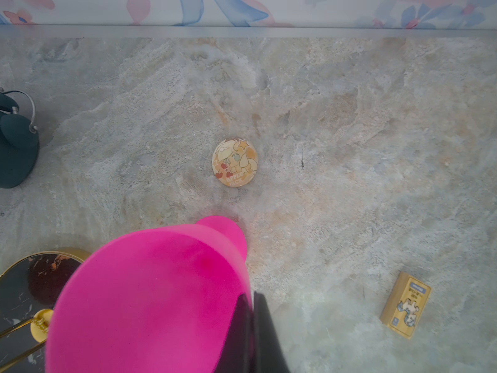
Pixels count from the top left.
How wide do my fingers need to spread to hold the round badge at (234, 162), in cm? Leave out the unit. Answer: 5.6
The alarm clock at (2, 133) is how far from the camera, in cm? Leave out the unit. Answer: 22.7
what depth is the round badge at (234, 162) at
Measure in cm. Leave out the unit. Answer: 25.8
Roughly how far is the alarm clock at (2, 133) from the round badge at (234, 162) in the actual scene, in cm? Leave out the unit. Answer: 25.3
